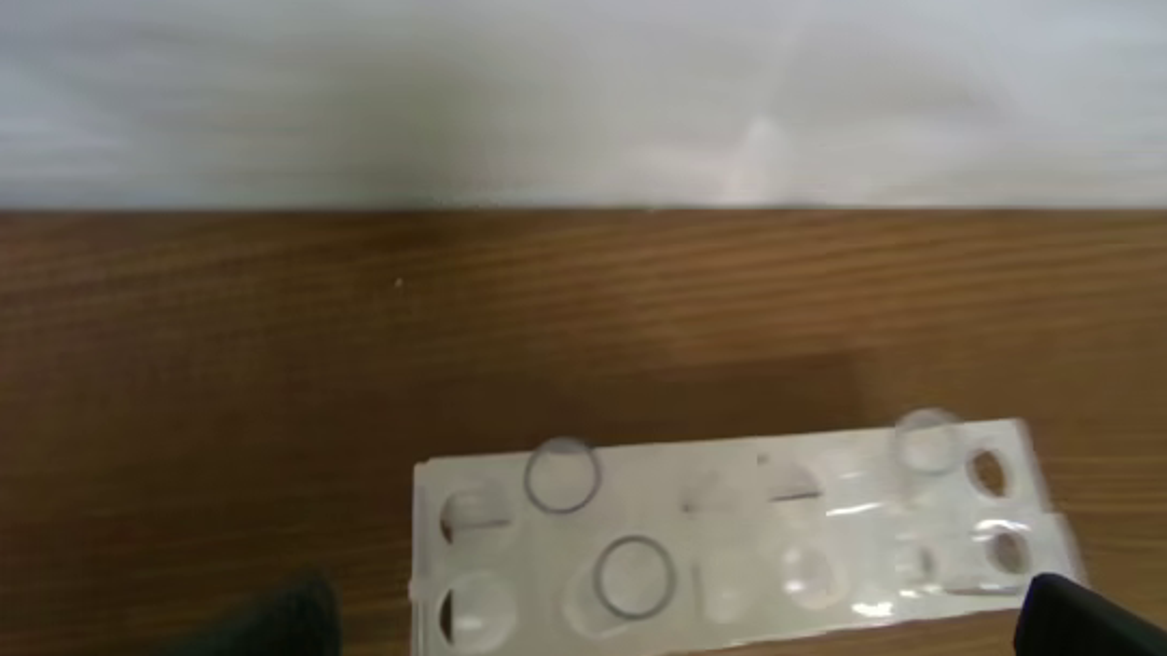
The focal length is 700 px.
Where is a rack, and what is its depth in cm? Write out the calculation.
Pixel: (732, 551)
Edge pixels: (413, 574), (1046, 488)
Size in pixels = sqrt((1046 - 413)^2 + (574 - 488)^2) = 639 px
True size: about 18.3 cm
Depth = focal length * true size / size in pixels = 700 * 18.3 / 639 = 20.0 cm
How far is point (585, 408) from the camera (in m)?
0.29
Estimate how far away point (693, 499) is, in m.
0.19
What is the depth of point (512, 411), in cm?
28.3
